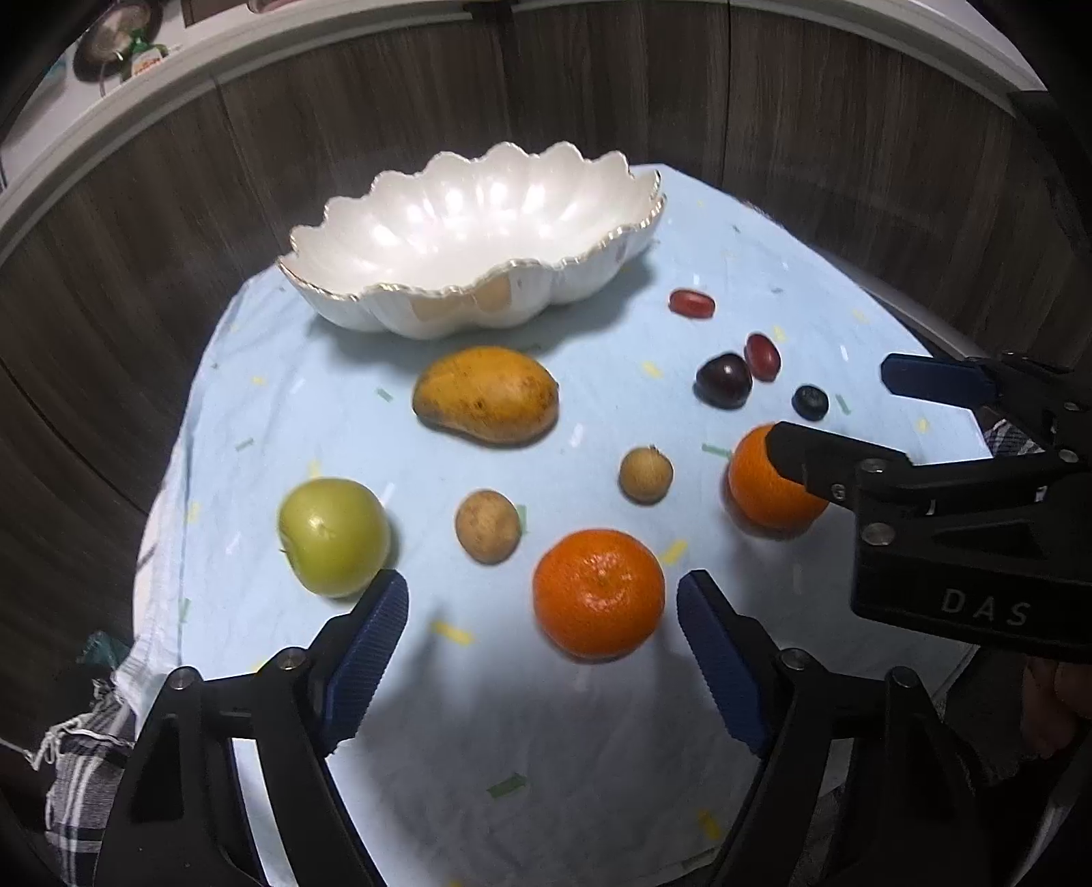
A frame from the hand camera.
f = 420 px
**Question:** Give me the width of the small tan fruit at (646, 472), please. Report lengths in inches.
**Answer:** 0.9 inches

**Question:** Give me the direct distance from the green fruit at (332, 525) to the white bowl at (483, 241).
A: 6.8 inches
B: 11.1 inches
**Answer:** B

**Question:** Estimate depth: the pale blue cloth.
A: 8.7 inches
B: 4.6 inches
C: 2.5 inches
**Answer:** B

